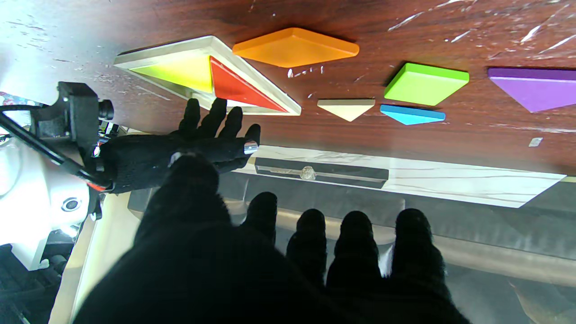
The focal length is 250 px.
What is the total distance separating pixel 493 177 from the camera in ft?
1.624

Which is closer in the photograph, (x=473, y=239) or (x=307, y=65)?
(x=307, y=65)

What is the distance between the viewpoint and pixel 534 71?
0.162 meters

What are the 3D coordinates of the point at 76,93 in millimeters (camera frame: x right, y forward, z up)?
(-158, 179, 48)

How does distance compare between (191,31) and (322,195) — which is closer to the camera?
(191,31)

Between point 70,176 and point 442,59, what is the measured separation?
287mm

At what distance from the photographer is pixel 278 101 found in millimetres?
277

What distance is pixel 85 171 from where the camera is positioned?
18.5 cm

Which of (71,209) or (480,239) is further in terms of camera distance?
(480,239)

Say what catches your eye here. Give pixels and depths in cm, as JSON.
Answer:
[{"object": "green square", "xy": [425, 83], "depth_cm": 19.3}]

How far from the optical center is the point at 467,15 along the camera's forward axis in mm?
132

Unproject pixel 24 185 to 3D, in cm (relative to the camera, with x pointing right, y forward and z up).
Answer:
(-18.3, 16.6, -1.8)

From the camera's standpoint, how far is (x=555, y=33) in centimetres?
13.1

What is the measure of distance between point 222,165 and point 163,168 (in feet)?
0.260

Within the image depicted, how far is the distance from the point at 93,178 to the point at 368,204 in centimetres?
53.3

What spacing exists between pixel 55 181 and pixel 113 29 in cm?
13.4

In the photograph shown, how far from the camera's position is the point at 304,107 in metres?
0.322

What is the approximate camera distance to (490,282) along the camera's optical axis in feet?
1.537
